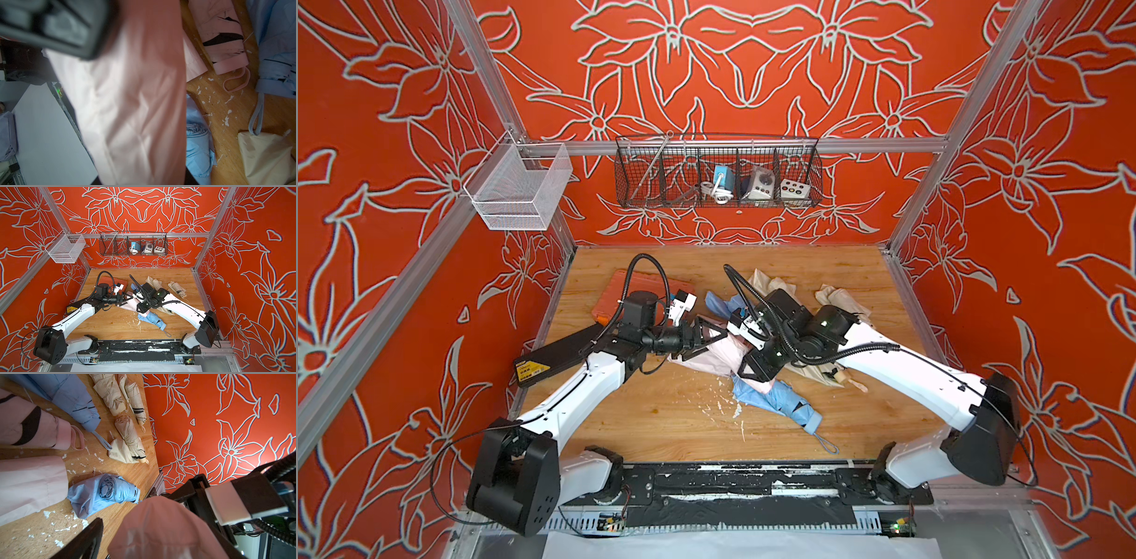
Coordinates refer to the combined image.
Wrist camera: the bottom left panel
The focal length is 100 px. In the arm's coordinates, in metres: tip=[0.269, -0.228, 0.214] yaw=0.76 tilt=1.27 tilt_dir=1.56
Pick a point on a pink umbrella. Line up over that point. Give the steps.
Pink umbrella: pixel (40, 430)
Going straight down, the gripper lands at: (40, 510)
Error right in the picture ≈ -0.040 m
Error up in the picture ≈ 0.109 m
Picture right, in the arm's axes = (cos(yaw), sin(yaw)) = (cos(0.76), sin(0.76)) = (0.725, 0.689)
Picture up, in the arm's axes = (-sin(yaw), cos(yaw)) = (-0.689, 0.725)
Move = error right × picture right + error up × picture up = -0.040 × (0.725, 0.689) + 0.109 × (-0.689, 0.725) = (-0.104, 0.051) m
Target = tip + move = (0.269, -0.228) + (-0.104, 0.051) = (0.165, -0.177) m
Length of the move = √((-0.104)² + 0.051²) = 0.116 m
Lined up before the move (within 0.02 m)? 0.116 ≥ 0.02, so no
